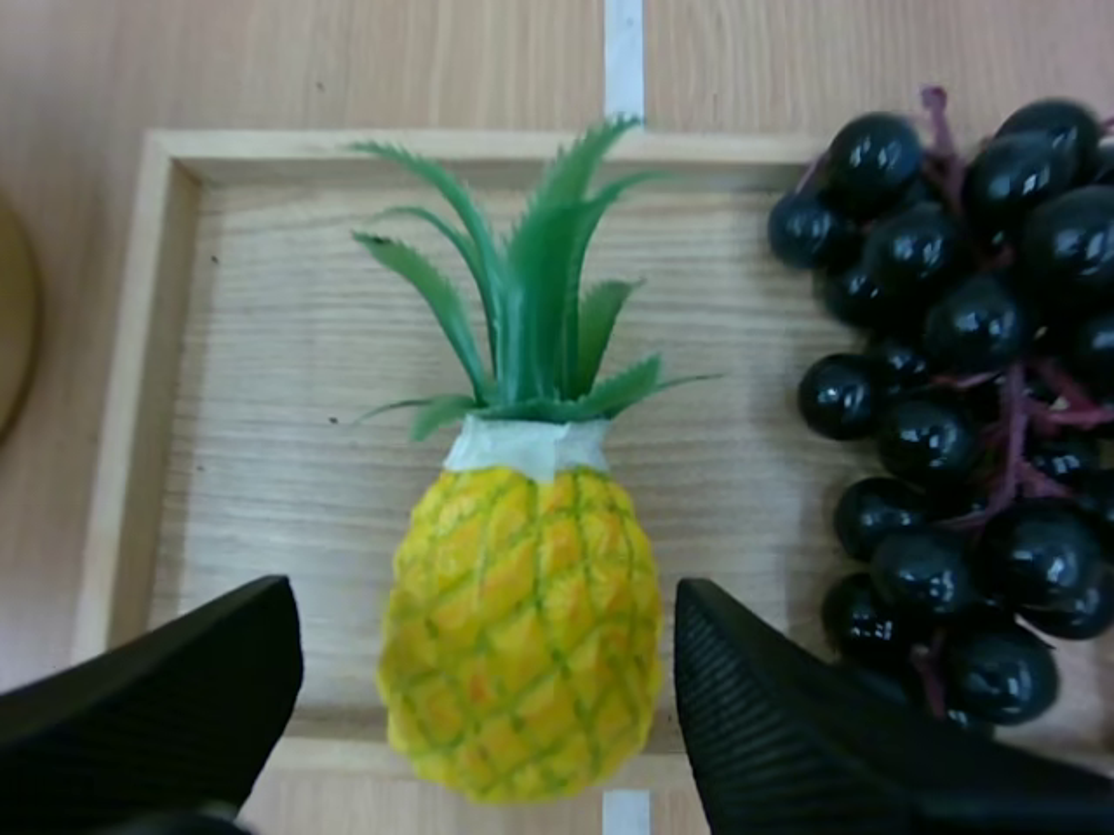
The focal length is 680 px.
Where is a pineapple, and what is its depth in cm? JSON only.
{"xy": [519, 679], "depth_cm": 11.2}
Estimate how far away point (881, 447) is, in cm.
14.6
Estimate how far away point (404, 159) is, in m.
0.173
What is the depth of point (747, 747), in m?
0.082
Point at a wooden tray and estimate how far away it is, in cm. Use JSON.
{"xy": [265, 334], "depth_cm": 18.5}
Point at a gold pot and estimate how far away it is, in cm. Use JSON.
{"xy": [18, 268], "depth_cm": 18.6}
